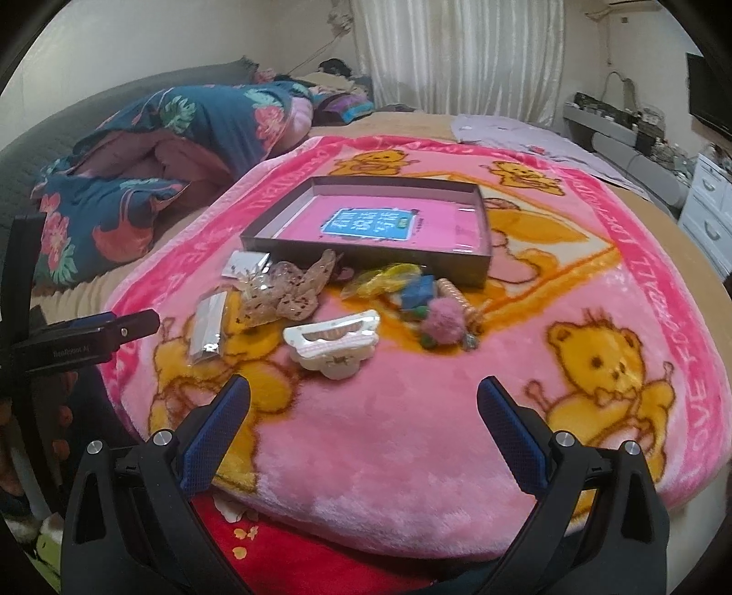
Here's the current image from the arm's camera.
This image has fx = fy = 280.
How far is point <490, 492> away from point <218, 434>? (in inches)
Approx. 7.1 in.

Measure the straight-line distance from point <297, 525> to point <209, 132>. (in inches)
Approx. 28.1 in.

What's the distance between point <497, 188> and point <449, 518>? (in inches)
Approx. 21.7 in.

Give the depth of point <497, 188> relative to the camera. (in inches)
Approx. 19.2 in.

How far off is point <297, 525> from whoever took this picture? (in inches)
Approx. 7.8 in.

